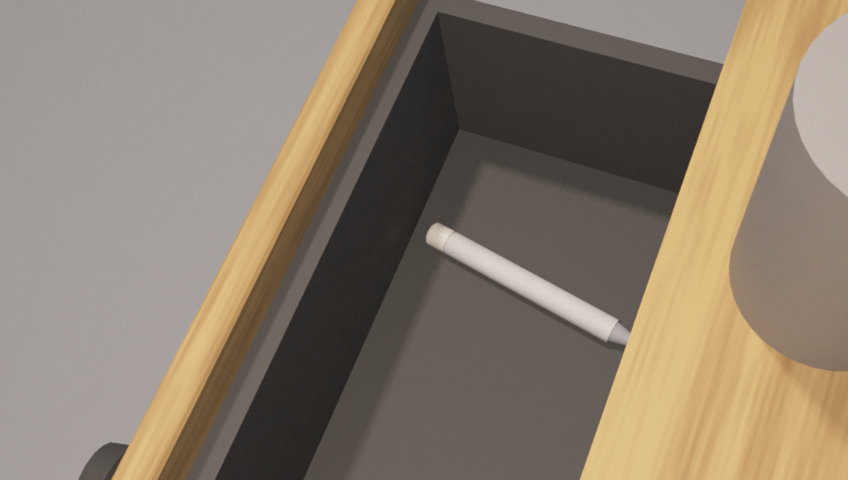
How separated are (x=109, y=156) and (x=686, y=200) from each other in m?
0.56

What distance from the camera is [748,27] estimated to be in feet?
0.93

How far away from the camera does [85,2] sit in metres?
0.80

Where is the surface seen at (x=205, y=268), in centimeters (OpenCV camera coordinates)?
(-14.9, 1.9, 68.9)

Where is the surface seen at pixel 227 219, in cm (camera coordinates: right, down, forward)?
(-13.6, -1.4, 70.2)

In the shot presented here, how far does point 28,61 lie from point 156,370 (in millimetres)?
285

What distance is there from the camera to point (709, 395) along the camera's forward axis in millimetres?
242

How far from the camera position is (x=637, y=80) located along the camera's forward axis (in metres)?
0.33

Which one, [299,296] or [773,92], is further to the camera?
[299,296]

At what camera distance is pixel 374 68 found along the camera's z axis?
1.071ft

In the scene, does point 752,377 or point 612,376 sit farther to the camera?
point 612,376

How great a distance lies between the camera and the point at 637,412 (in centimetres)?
24.3

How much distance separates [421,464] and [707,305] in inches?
5.68

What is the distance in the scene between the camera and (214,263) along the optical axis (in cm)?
68.9

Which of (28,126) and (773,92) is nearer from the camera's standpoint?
(773,92)

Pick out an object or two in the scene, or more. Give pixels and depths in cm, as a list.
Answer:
- pen (527, 284): 37.3 cm

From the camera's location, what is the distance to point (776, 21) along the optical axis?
0.28m

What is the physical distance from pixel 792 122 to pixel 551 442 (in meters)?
0.20
